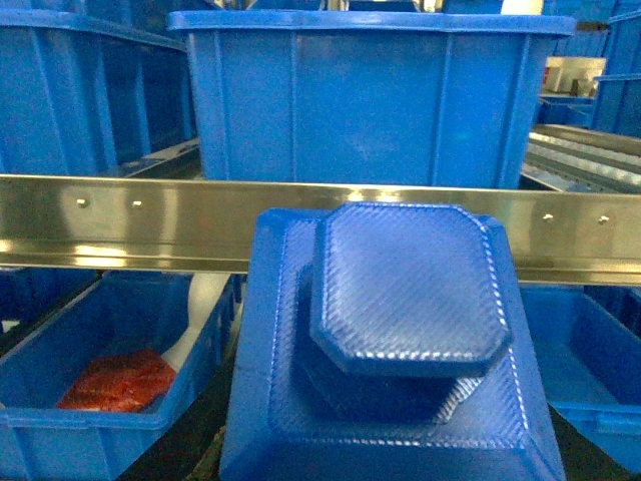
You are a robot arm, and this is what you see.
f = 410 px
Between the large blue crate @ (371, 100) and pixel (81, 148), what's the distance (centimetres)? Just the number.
29.1
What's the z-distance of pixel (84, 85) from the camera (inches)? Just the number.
15.5
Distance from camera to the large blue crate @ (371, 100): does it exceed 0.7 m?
no
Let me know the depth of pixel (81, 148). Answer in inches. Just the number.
15.9
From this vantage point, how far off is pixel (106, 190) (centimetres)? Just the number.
36.1
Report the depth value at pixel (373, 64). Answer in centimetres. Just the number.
35.3
